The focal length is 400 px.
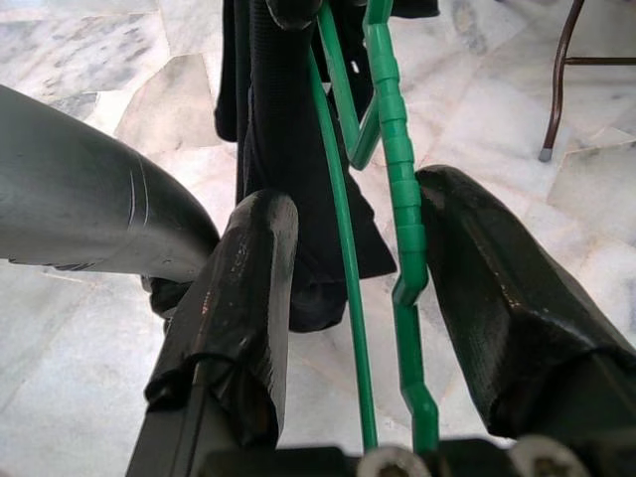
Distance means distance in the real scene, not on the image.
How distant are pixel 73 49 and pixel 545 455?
136.2cm

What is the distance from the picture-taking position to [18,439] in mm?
663

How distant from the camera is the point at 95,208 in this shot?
0.238 m

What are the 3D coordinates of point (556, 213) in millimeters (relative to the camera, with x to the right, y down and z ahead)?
(526, -42, 876)

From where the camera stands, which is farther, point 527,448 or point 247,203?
point 247,203

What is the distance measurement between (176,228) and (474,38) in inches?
44.32

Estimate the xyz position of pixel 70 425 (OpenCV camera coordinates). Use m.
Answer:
(-0.427, 0.331, 0.672)

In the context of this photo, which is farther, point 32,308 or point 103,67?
point 103,67

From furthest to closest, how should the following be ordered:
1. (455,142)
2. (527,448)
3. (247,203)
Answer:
(455,142)
(247,203)
(527,448)

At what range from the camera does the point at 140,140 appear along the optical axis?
945 mm

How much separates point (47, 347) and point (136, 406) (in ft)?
0.702

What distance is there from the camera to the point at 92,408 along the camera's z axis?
0.683 m

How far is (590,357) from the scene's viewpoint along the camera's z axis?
64 millimetres

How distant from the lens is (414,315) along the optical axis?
71mm

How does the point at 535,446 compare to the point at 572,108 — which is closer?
the point at 535,446

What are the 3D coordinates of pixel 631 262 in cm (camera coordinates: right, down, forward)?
(65.2, 6.4, 82.5)

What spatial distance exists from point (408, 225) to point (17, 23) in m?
1.502

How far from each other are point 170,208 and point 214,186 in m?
0.611

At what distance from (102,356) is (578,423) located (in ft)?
2.679

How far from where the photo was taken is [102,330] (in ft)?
2.441

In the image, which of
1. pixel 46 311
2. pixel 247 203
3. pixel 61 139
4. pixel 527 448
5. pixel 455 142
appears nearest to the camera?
pixel 527 448

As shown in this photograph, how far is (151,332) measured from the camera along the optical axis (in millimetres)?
741

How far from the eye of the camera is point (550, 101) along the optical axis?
3.340 ft
